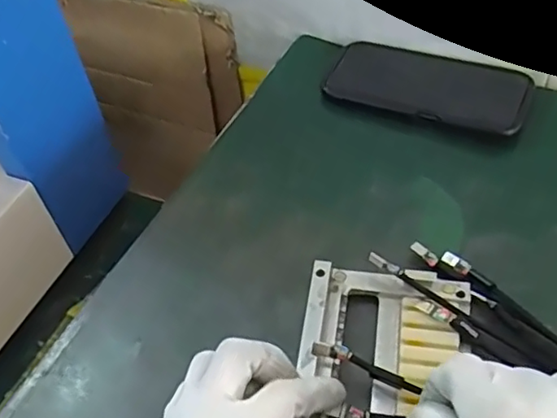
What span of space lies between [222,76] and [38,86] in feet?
0.688

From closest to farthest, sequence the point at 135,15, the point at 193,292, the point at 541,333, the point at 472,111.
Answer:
the point at 541,333 → the point at 193,292 → the point at 472,111 → the point at 135,15

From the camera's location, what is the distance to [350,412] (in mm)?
325

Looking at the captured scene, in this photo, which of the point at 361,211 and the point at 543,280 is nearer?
the point at 543,280

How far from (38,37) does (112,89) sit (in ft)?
0.837

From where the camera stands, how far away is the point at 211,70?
0.662 m

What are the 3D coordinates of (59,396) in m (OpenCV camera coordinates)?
(-0.130, 0.112, 0.353)

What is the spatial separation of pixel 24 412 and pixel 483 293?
0.941 ft

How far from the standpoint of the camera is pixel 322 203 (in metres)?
0.438

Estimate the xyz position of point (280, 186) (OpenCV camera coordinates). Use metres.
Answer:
(0.002, -0.017, 0.450)

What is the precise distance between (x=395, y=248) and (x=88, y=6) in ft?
1.684

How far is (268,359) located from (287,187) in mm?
168

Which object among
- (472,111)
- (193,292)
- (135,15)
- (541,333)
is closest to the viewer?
(541,333)

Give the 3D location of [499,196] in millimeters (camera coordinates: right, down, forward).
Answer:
(165, -9, 440)

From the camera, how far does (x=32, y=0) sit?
501 mm

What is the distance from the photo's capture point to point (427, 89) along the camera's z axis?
51.5 centimetres

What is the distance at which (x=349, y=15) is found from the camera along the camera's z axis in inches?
21.99

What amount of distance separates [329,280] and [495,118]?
209 millimetres

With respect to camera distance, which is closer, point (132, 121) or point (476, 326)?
point (476, 326)

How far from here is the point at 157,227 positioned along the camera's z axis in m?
0.433

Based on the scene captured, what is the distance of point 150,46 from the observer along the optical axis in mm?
761

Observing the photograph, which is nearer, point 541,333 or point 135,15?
point 541,333

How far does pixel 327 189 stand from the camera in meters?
0.448
